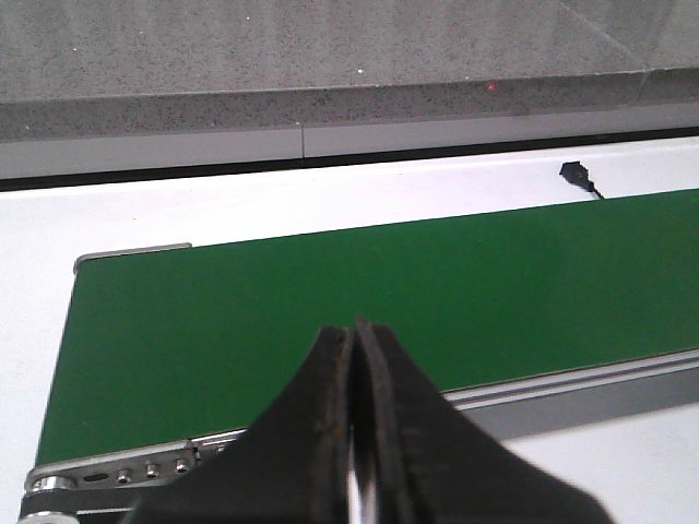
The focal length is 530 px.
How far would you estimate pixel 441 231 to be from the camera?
414 millimetres

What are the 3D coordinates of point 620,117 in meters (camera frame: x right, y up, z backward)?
(0.320, 0.142, -0.639)

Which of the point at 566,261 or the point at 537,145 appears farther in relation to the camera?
the point at 537,145

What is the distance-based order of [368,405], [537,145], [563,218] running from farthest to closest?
[537,145] → [563,218] → [368,405]

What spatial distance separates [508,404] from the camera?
1.090 ft

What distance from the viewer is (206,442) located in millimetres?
285

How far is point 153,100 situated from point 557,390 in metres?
0.423

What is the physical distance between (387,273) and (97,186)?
1.131 feet

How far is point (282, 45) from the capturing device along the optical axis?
593mm

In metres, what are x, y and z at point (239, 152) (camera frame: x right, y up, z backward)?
(-0.118, 0.091, -0.570)

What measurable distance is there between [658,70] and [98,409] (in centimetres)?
61.6

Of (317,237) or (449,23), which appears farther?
(449,23)

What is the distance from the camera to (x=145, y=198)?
54.2cm

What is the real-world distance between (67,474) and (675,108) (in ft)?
2.319

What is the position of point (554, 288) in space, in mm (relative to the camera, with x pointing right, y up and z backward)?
(141, -35, -372)

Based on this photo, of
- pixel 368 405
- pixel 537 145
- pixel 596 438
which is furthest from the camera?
pixel 537 145

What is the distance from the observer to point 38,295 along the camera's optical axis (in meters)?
0.443

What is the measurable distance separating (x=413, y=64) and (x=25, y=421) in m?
0.465

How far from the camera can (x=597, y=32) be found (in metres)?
0.653

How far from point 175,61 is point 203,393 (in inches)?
14.95

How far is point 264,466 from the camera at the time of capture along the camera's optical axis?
65 millimetres

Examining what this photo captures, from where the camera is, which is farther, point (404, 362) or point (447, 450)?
point (404, 362)

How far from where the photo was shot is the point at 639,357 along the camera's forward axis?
0.332m
